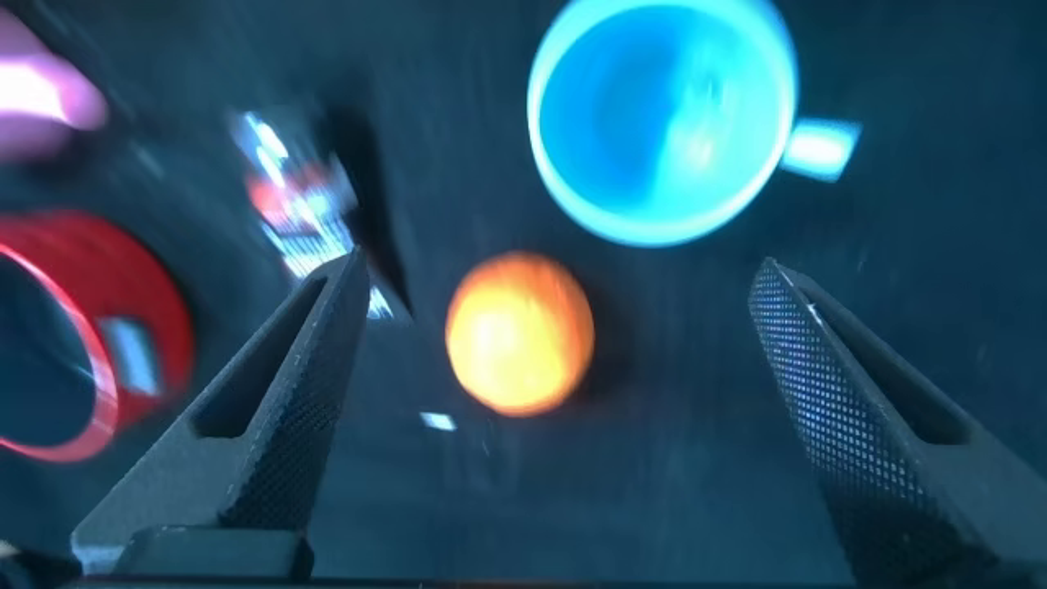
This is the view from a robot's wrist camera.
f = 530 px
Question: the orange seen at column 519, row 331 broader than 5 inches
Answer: No.

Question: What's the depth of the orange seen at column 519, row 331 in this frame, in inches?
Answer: I'd estimate 9.1 inches.

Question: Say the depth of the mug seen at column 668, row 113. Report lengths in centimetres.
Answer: Maybe 24.6 centimetres.

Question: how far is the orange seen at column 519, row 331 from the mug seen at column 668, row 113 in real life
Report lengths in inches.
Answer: Approximately 4.8 inches.

